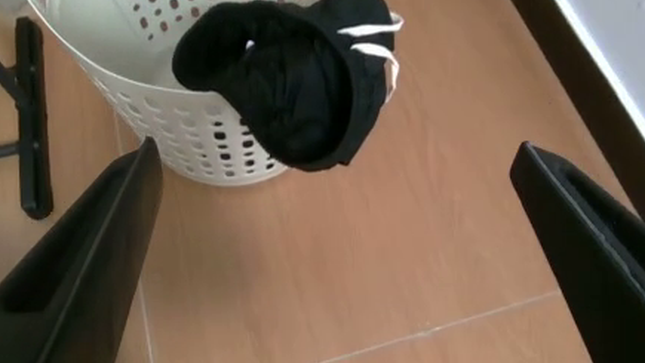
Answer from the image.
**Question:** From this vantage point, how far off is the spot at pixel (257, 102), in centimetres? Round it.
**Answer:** 47 centimetres

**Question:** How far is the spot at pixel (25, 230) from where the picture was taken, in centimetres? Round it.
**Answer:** 74 centimetres

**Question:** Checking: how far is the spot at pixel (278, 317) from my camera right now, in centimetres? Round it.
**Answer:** 71 centimetres

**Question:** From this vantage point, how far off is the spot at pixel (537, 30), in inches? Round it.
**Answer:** 38 inches

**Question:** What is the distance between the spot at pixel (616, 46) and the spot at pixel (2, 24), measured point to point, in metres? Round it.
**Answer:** 1.12 metres

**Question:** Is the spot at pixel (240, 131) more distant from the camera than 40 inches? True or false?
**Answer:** False

